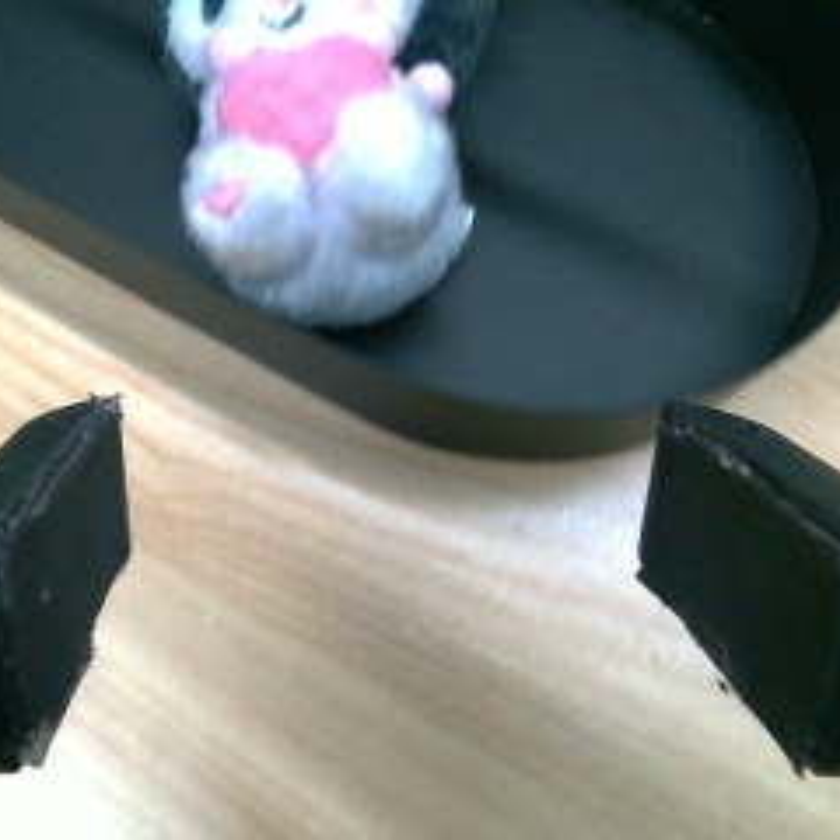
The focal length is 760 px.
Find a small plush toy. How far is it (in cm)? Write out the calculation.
Pixel: (327, 211)
Endpoints: (187, 164), (456, 164)
Size in the image = 456 - 187 = 269 px
True size: about 4.9 cm
Distance from the camera = focal length * true size / size in the image = 760 * 4.9 / 269 = 13.8 cm
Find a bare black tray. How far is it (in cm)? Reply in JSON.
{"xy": [684, 134], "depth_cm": 19.0}
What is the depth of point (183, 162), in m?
0.19
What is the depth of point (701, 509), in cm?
9.0
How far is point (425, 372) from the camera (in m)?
0.17
